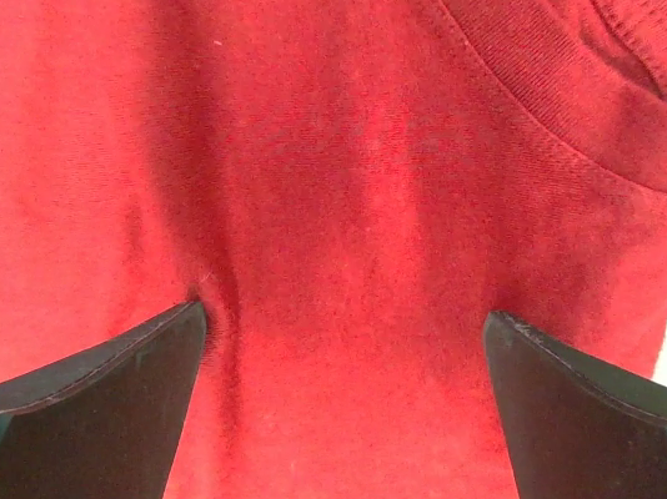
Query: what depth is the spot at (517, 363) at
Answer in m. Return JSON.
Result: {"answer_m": 0.119}
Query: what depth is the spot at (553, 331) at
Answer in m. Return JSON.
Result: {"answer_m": 0.143}
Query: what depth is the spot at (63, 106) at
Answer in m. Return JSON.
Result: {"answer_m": 0.140}
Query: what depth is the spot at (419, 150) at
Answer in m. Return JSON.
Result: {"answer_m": 0.131}
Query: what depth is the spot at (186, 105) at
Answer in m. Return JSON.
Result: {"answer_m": 0.135}
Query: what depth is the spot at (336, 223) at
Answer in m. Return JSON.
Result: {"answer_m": 0.141}
